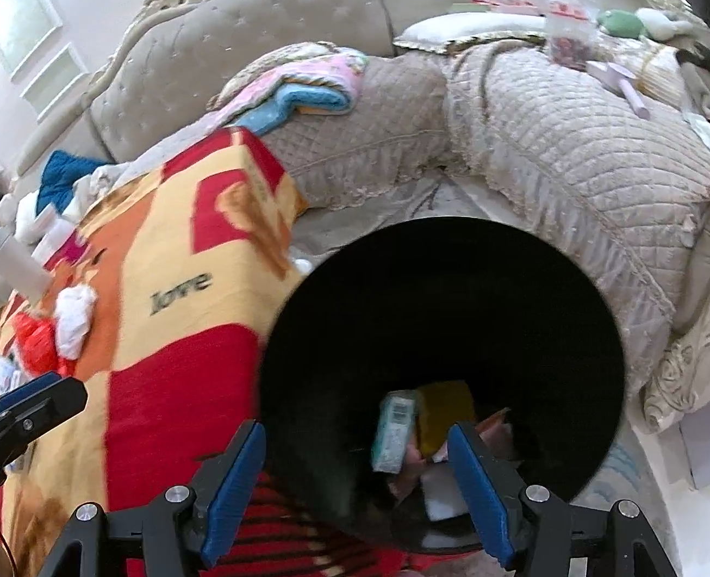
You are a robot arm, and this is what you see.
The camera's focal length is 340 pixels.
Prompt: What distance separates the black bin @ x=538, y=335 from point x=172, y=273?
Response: They're about 27.8 cm apart.

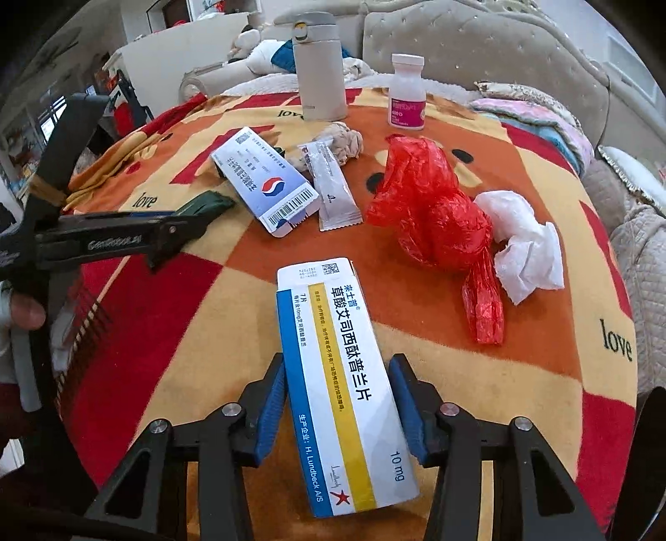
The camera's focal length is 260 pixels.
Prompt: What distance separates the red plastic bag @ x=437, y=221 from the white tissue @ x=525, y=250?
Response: They're about 5.7 cm apart.

